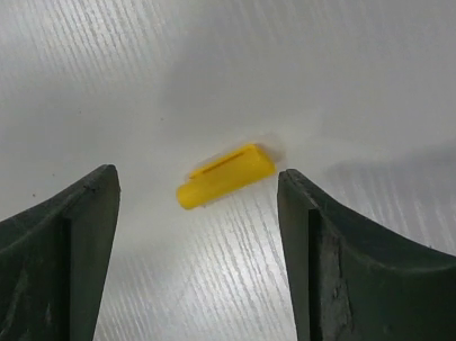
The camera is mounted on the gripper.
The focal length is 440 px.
(1) Check the length of the loose yellow cap. I need it in centimeters.
Solution: Based on the photo, the length of the loose yellow cap is estimated at 4.7cm.
(2) Any idea how wide the loose yellow cap is, in centimeters?
Solution: A gripper closing on the loose yellow cap needs an opening of about 1.5cm.
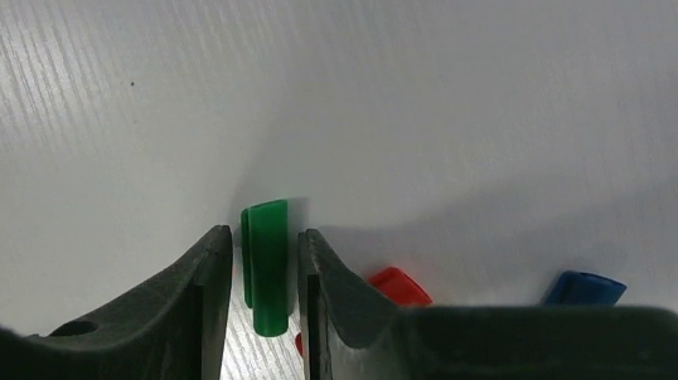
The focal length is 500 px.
(3) Check the length of the green cap @ [266, 257]. I need it in centimeters.
Solution: Based on the photo, the length of the green cap @ [266, 257] is estimated at 4.2cm.
(4) Any idea how wide the green cap @ [266, 257] is, in centimeters?
Solution: A gripper closing on the green cap @ [266, 257] needs an opening of about 1.4cm.
